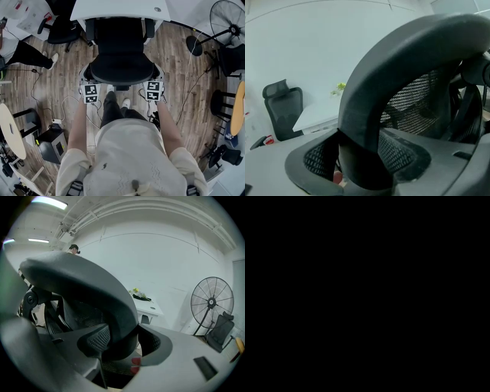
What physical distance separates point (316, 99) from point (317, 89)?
0.411 feet

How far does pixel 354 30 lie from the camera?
3.694 feet

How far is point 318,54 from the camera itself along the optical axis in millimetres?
991

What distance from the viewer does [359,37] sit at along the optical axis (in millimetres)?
1184

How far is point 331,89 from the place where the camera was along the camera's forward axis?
1.143m

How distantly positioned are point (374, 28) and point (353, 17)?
378mm

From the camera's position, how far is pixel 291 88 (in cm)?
87.0

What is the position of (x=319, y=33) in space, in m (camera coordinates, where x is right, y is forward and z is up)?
(-0.630, 0.930, 0.845)

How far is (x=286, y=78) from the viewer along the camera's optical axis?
2.866ft

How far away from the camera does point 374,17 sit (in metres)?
1.224

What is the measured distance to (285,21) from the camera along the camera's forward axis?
686mm

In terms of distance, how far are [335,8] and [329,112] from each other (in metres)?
1.455

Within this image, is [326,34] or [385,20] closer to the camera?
[326,34]

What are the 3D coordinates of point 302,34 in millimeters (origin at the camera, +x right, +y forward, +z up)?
(-824, 844, 793)

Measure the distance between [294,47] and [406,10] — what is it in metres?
2.426

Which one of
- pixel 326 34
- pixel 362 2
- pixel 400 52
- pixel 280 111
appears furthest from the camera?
pixel 362 2

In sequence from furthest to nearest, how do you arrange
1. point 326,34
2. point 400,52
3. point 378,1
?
point 378,1 → point 326,34 → point 400,52

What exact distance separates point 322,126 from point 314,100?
1.955 ft

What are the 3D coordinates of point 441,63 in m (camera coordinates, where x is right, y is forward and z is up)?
(0.070, 0.071, 0.030)

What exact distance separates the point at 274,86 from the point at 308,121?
0.668 metres

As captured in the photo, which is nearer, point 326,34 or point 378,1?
point 326,34

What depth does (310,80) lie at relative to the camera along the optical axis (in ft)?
3.303

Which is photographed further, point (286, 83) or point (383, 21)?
point (383, 21)
